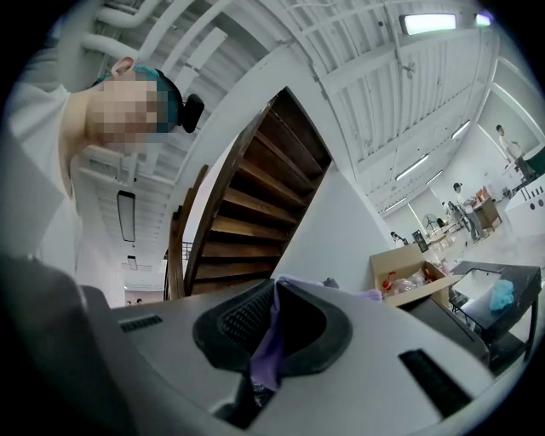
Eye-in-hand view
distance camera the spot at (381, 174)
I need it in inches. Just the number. 100
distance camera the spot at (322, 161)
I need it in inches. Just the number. 68
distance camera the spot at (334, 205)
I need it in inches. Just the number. 64
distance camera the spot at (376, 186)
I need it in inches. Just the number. 117
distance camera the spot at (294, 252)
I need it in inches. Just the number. 71
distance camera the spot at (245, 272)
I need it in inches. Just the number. 60
